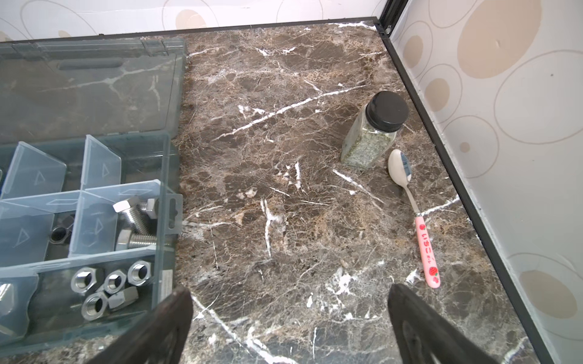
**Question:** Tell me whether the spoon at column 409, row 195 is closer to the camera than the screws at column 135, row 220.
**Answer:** No

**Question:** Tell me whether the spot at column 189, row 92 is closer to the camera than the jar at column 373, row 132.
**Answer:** No

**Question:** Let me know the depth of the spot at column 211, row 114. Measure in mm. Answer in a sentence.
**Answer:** The distance between the lens and the spot at column 211, row 114 is 323 millimeters.

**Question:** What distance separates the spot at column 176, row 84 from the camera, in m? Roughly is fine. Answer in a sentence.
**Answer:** The camera sees the spot at column 176, row 84 at a depth of 0.33 meters.

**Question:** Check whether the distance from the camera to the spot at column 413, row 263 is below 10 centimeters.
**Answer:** No

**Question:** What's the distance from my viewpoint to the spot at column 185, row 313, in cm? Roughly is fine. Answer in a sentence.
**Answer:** The z-distance from the camera to the spot at column 185, row 313 is 9 centimeters.

